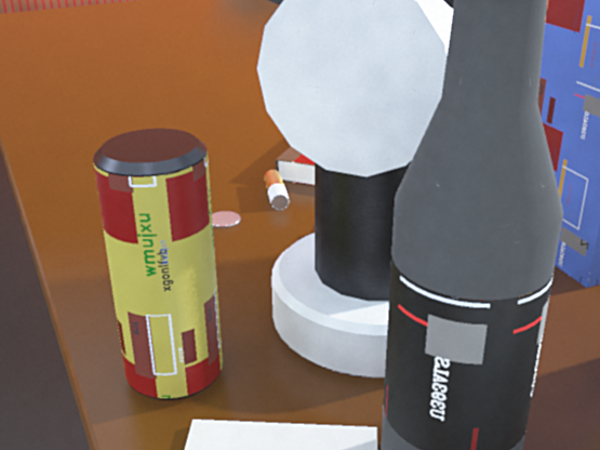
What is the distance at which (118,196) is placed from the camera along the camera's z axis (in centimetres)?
32.6

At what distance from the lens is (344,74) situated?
334 mm

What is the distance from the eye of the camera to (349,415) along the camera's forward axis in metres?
0.371

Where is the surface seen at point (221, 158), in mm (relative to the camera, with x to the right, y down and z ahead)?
(-74, -62, 681)

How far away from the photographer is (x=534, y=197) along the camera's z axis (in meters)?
0.247

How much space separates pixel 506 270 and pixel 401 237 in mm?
39

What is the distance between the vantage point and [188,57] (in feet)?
3.324

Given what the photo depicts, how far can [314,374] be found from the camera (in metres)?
0.400

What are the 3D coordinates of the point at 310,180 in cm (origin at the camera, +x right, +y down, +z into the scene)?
(0.9, -3.8, 62.3)

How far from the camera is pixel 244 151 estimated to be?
695 millimetres

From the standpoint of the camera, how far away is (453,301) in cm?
25.9

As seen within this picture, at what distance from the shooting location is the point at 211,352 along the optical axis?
379 millimetres

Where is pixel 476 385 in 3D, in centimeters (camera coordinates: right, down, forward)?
(6.5, 5.9, 27.3)
